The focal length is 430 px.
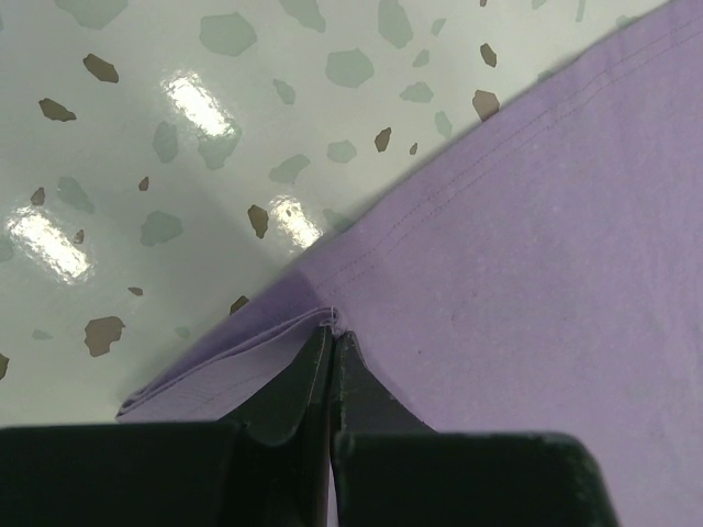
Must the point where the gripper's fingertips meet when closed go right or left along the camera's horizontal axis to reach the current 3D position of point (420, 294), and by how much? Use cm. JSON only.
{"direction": "right", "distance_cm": 3.6}

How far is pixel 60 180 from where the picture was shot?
0.474 ft

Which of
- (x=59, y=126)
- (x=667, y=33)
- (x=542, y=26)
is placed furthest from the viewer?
(x=667, y=33)

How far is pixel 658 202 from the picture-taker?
0.227 m

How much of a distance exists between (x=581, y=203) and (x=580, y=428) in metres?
0.132

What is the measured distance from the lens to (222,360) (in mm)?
175

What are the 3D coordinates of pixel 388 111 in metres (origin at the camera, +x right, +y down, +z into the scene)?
(0.012, -0.063, 0.173)

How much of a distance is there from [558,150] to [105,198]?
19.3cm

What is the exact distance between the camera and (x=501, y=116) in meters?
0.188

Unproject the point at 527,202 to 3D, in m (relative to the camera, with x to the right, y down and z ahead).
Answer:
(0.080, -0.031, 0.202)

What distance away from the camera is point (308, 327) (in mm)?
183

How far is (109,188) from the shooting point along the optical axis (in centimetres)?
14.9

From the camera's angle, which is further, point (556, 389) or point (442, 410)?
point (556, 389)

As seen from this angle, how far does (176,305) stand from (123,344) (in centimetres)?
2.4

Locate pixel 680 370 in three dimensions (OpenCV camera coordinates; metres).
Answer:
(0.199, 0.064, 0.262)

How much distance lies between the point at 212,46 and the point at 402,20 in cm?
7.4

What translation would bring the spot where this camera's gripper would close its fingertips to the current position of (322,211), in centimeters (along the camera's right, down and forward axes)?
(-0.7, -4.7, 2.6)

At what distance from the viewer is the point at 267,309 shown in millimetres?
176

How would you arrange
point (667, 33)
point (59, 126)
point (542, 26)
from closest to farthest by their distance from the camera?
point (59, 126) < point (542, 26) < point (667, 33)

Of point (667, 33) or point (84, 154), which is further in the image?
point (667, 33)

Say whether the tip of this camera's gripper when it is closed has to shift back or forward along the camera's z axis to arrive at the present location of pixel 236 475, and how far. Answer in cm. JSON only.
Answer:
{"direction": "back", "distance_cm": 11.1}

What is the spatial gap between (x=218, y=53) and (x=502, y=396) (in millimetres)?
204

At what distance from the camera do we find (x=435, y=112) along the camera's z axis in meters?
0.179

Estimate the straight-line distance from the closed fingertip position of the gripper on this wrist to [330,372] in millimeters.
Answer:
42

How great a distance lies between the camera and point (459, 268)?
199 mm

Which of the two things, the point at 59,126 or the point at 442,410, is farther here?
the point at 442,410

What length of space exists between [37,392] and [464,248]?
0.181 metres
